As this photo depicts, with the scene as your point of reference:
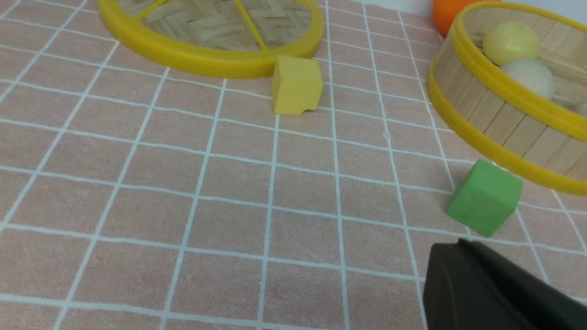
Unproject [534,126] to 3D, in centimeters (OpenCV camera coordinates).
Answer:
(20.2, -3.7, 35.5)

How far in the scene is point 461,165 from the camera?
375mm

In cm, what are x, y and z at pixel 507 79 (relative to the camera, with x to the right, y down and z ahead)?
(18.0, -7.7, 35.5)

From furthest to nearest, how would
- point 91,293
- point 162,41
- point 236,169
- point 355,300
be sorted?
point 162,41
point 236,169
point 355,300
point 91,293

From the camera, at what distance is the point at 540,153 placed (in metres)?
0.364

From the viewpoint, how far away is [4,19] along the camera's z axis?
1.216 feet

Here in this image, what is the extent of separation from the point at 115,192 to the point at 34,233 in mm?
51

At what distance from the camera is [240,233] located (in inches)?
10.73

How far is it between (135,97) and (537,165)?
35.2 cm

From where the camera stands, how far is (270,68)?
39.2 cm

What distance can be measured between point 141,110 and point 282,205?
0.456ft

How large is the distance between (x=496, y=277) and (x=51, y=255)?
227mm

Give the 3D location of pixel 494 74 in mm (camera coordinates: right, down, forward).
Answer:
(172, -84, 362)

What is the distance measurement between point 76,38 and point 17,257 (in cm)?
23.2

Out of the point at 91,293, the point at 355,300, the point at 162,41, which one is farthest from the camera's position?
the point at 162,41

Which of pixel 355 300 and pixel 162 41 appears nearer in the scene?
pixel 355 300

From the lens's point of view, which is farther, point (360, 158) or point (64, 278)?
point (360, 158)

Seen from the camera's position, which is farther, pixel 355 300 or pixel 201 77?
pixel 201 77

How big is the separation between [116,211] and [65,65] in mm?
164

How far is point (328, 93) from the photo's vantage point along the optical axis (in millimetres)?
407

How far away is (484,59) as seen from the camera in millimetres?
369

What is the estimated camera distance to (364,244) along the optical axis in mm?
292

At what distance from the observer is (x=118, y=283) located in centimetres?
22.9
